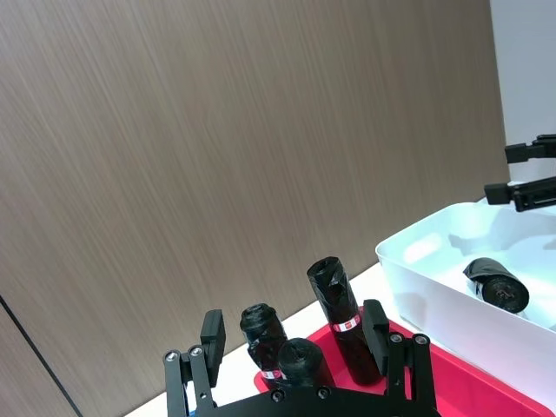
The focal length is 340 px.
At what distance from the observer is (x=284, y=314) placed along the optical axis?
2.011 ft

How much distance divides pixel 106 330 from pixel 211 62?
0.418m

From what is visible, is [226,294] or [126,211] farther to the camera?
[226,294]

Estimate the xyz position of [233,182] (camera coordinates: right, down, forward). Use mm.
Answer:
(-73, -35, 541)

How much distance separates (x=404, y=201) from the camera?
70.2 centimetres

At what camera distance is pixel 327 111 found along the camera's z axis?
1.958ft

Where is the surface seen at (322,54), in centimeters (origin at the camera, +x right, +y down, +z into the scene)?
(7.3, -25.5, 57.9)

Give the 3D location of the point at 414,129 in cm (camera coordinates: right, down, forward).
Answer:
(27.3, -15.2, 68.9)

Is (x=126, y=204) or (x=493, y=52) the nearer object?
(x=126, y=204)

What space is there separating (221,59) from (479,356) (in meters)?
0.516

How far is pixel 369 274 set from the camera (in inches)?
26.13

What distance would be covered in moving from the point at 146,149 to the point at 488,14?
769mm

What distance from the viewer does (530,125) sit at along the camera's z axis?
29.60 inches

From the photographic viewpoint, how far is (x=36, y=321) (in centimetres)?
44.7

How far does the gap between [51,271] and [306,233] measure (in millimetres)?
387

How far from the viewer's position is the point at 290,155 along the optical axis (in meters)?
0.578

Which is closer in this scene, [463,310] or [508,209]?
[463,310]

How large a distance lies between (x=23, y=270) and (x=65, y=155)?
15.6cm

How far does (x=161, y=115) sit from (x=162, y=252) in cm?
19.9

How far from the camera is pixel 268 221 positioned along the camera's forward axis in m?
0.576

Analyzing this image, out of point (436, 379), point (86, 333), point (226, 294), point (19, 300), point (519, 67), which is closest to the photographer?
point (436, 379)

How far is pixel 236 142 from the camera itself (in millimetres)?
535

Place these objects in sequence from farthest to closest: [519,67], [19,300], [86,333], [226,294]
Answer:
[519,67], [226,294], [86,333], [19,300]
